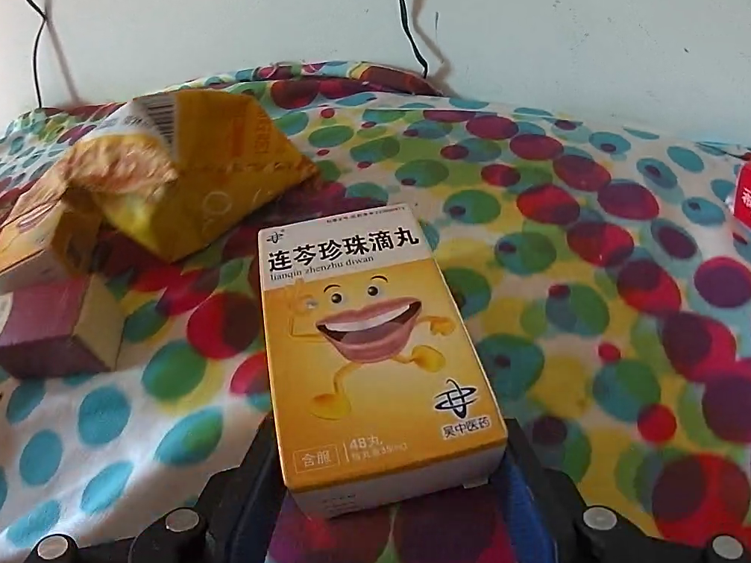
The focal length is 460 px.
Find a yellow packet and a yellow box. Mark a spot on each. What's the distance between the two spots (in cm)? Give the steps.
Yellow packet: pixel (175, 166), depth ≈ 12.5 cm
Yellow box: pixel (382, 395), depth ≈ 10.5 cm
Gap in the image plane ≈ 9.0 cm
Depth gap = 12.5 - 10.5 = 2.0 cm
Total distance = √(gap in the image plane² + depth gap²) = √(9.0² + 2.0²) = 9.2 cm
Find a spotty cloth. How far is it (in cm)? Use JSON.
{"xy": [664, 362], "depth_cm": 13.6}
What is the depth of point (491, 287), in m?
0.163
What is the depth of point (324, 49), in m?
0.267
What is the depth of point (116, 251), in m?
0.200
